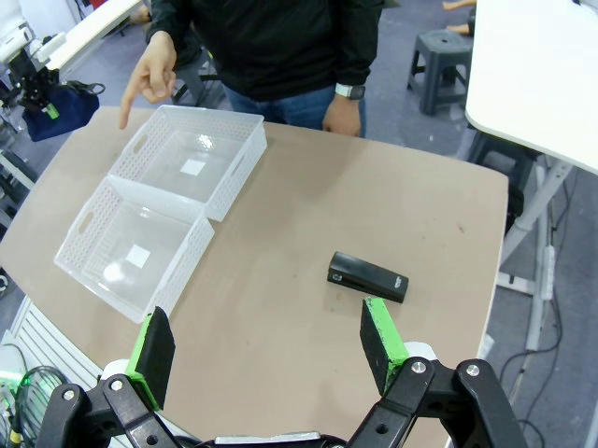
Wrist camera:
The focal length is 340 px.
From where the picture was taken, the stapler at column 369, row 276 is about 45 centimetres away.
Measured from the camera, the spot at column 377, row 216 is 55 centimetres away.
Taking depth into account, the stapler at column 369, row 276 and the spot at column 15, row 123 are 477 centimetres apart.
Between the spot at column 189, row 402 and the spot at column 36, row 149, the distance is 341 centimetres.
